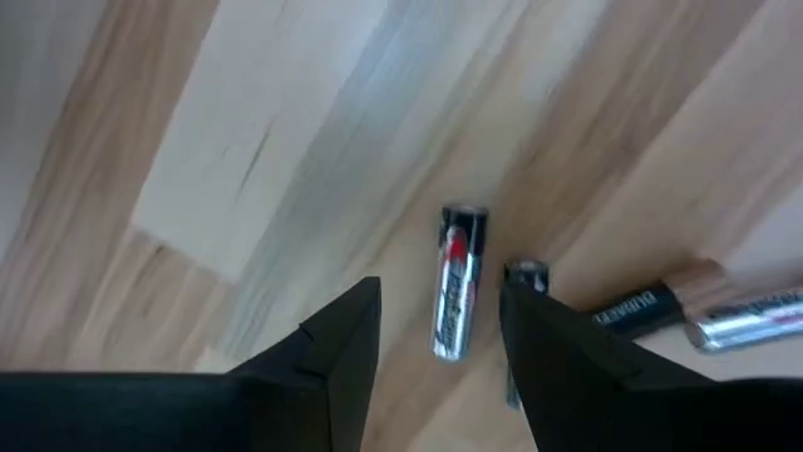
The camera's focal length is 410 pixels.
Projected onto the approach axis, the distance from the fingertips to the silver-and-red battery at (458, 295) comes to 0.7 in.
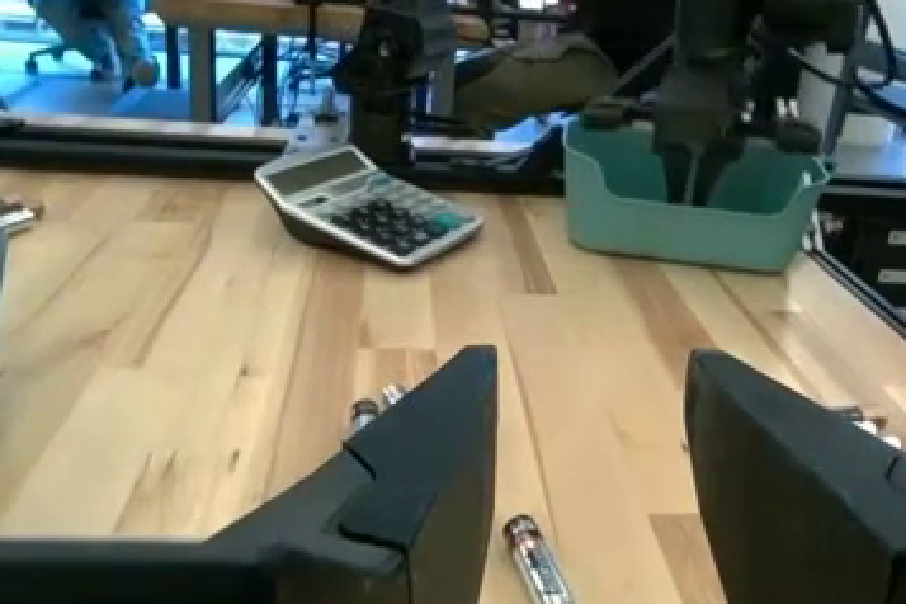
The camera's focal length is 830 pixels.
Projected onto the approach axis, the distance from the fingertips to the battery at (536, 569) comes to 6.0 in.
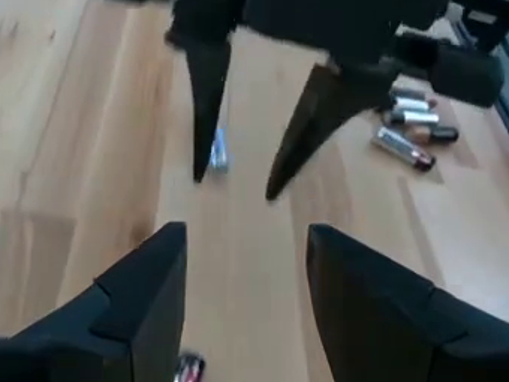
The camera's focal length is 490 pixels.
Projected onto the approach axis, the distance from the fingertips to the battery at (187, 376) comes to 3.3 in.
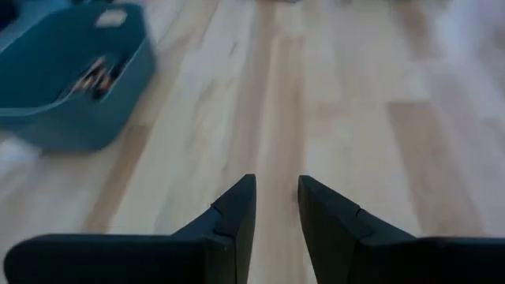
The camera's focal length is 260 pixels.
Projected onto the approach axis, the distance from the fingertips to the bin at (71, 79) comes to 10.8 in.
